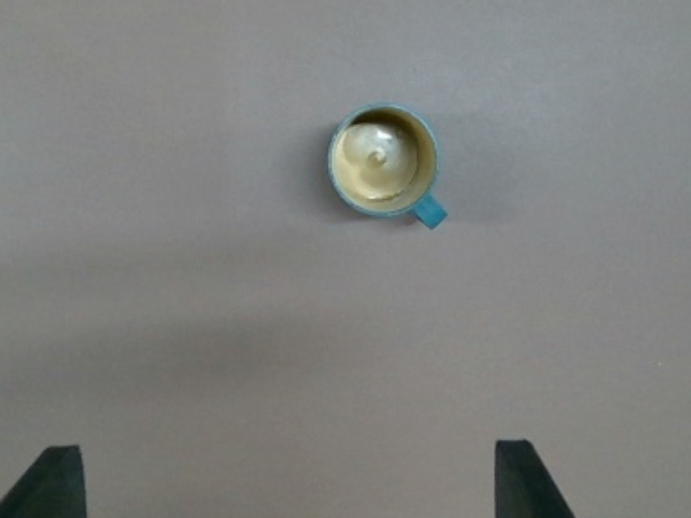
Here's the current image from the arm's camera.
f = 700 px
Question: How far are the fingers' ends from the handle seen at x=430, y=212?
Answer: 0.425 m.

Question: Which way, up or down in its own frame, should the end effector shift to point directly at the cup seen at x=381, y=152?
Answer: Up.

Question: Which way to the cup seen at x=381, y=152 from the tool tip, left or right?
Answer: Right.

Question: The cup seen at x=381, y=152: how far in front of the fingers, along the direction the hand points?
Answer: 0.440 m.

